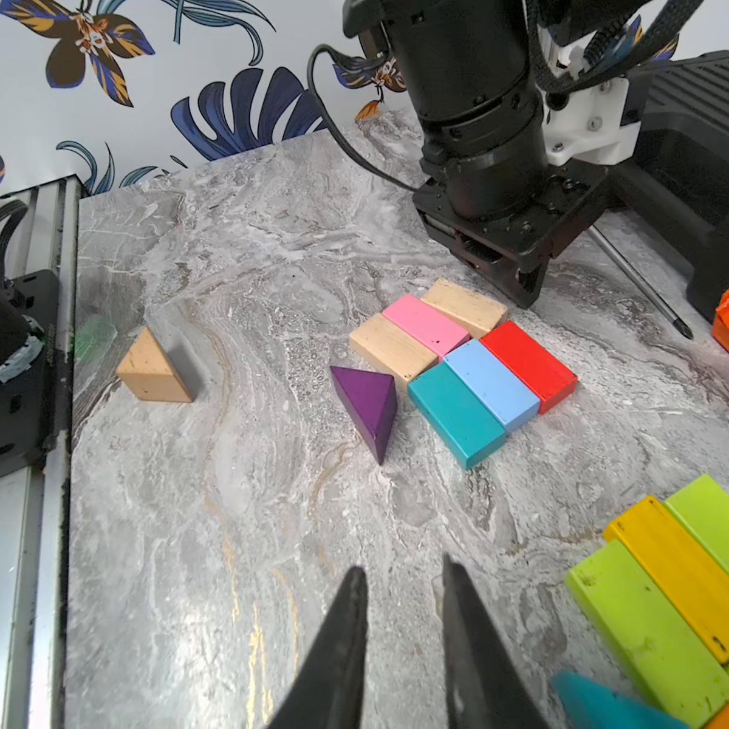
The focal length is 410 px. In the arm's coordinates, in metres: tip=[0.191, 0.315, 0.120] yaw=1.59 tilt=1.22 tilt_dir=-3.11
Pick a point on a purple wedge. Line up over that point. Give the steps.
Purple wedge: pixel (369, 401)
Spot straight below the gripper: (418, 672)
Error right in the picture ≈ -0.027 m
Error up in the picture ≈ 0.114 m
Picture right, in the arm's axes = (cos(yaw), sin(yaw)) = (cos(1.59), sin(1.59)) = (-0.019, 1.000)
Picture up, in the arm's axes = (-sin(yaw), cos(yaw)) = (-1.000, -0.019)
Move = error right × picture right + error up × picture up = -0.027 × (-0.019, 1.000) + 0.114 × (-1.000, -0.019) = (-0.113, -0.029) m
Goal = tip + move = (0.191, 0.315) + (-0.113, -0.029) = (0.078, 0.286) m
Length of the move = √((-0.113)² + (-0.029)²) = 0.117 m
Lined up before moving (within 0.02 m)? 0.117 ≥ 0.02, so no
